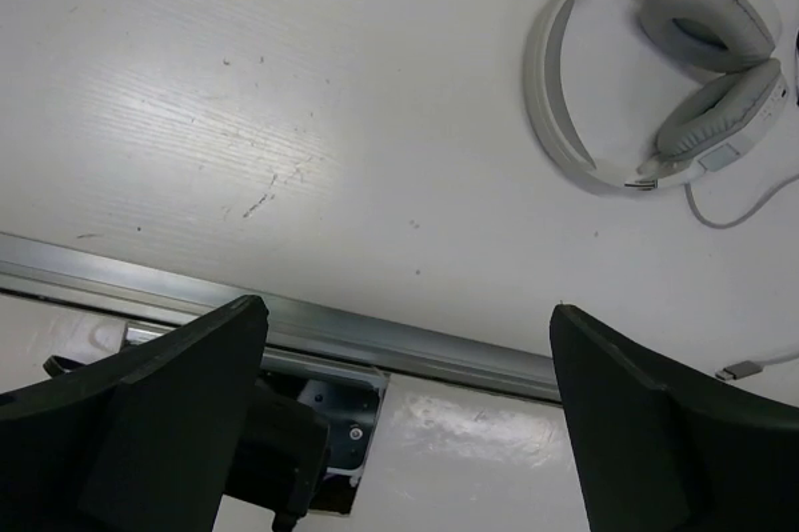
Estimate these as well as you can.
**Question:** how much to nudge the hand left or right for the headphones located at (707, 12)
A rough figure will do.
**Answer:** right: 224 millimetres

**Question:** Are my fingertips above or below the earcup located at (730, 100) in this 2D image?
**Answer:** below

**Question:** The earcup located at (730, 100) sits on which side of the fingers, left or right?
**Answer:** right

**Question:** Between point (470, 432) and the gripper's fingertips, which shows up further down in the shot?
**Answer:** point (470, 432)

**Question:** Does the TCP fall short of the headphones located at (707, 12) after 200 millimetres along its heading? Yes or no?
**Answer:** yes

